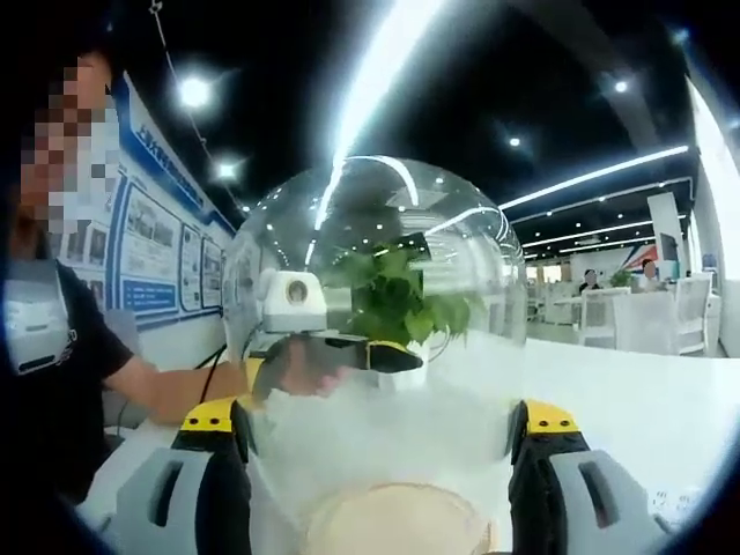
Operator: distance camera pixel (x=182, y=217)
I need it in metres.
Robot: Maybe 2.20 m.
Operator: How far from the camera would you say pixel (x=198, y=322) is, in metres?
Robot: Looks like 2.71 m.
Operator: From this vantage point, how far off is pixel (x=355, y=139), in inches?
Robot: About 101 in.
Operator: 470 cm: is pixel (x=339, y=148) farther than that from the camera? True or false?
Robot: False
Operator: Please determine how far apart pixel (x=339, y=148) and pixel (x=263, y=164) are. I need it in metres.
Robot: About 1.18 m.
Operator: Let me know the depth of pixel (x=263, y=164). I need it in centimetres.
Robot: That's 288 cm.
